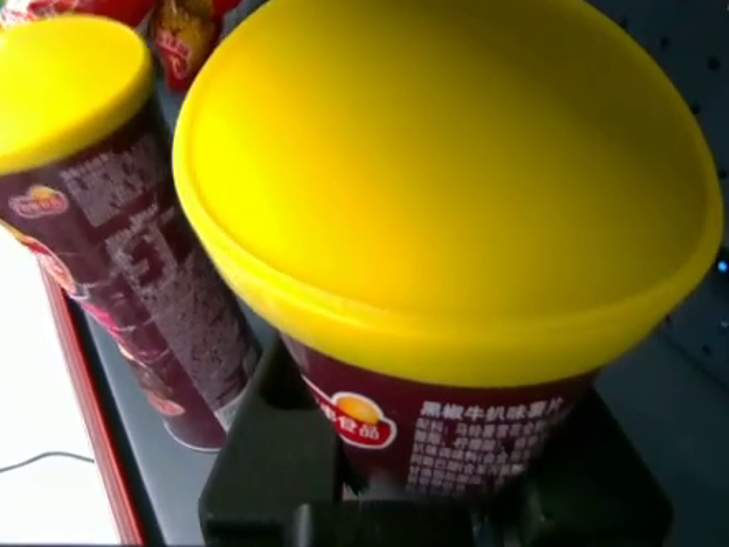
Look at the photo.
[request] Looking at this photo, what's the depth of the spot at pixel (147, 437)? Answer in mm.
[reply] It's about 310 mm away.
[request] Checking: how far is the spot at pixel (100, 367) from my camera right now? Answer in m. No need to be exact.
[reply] About 0.36 m from the camera.
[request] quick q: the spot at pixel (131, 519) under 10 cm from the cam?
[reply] no
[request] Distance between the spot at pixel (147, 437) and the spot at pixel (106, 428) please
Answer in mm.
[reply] The distance is about 38 mm.
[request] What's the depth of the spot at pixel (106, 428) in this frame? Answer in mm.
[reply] 328 mm or so.
